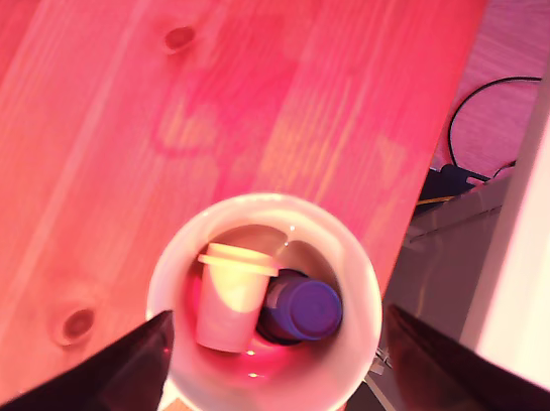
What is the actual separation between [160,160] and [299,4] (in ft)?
0.376

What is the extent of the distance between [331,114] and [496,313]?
0.133 meters

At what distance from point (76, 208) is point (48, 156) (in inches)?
1.20

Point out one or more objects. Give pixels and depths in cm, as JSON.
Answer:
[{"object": "cream coffee capsule", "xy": [228, 296], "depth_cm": 17.4}, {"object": "coffee cup", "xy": [362, 279], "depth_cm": 16.5}, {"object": "bench", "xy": [86, 127], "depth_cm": 23.8}, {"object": "purple capsule", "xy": [302, 311], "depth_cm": 17.6}]

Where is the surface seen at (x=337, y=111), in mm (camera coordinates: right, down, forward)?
(34, -51, 251)

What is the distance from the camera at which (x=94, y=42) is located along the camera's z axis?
24.3cm

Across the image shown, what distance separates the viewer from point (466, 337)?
0.242m

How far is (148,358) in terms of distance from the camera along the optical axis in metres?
0.105

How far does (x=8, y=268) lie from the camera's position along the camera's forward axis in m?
0.226

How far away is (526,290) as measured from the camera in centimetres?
23.7

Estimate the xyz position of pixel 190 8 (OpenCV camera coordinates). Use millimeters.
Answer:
(-46, -107, 250)

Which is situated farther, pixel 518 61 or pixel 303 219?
pixel 518 61

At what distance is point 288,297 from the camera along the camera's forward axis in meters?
0.178

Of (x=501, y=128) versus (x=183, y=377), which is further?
(x=501, y=128)

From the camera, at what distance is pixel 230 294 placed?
174 millimetres

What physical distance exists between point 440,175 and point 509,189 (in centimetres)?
63.6

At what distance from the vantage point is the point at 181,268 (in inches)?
6.59

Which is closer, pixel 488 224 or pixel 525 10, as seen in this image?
pixel 488 224
